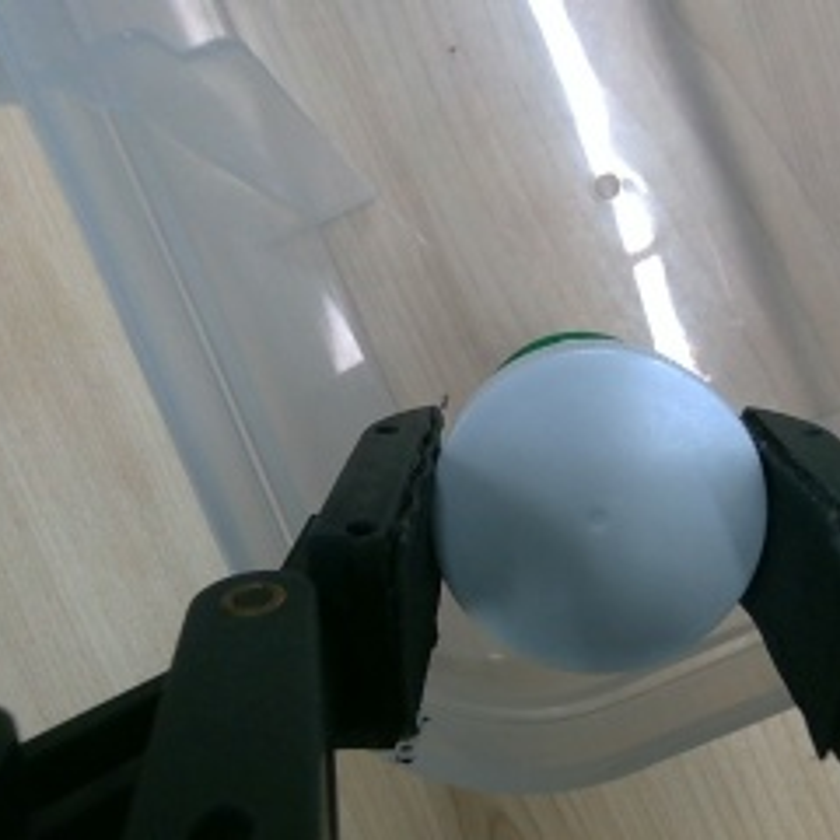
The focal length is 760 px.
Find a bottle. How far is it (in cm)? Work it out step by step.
Location: (596, 509)
Opposite edges: (600, 337), (600, 670)
Size in pixels = 670 - 337 = 333 px
Physical size ≈ 3.9 cm
Distance = focal length * physical size / size in pixels = 760 * 3.9 / 333 = 8.9 cm
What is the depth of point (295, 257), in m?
0.19
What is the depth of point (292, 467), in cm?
19.0
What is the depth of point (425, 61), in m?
0.18
